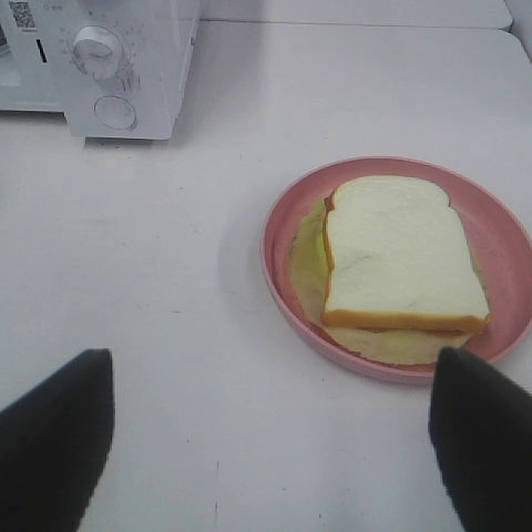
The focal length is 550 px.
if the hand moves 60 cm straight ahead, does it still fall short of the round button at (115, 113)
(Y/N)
N
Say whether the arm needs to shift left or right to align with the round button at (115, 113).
left
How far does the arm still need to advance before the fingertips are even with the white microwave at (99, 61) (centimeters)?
36.0 cm
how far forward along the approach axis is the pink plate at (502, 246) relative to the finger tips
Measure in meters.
0.316 m
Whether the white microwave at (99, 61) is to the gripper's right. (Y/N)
N
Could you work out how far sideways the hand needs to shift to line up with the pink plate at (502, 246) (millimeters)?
right 191 mm
